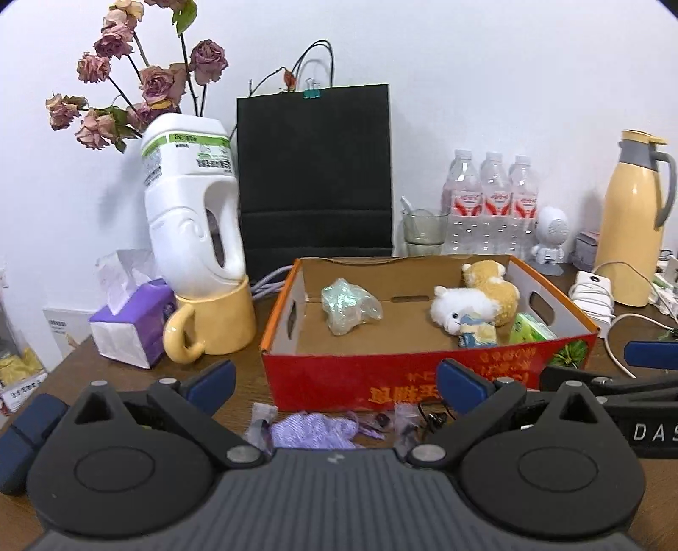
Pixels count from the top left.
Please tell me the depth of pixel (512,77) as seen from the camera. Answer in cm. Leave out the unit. 45.5
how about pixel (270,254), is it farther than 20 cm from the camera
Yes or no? yes
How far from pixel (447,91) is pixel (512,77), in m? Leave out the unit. 0.150
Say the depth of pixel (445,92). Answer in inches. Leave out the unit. 19.3
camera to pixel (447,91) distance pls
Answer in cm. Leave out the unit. 48.8
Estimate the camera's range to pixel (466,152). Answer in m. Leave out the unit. 0.502
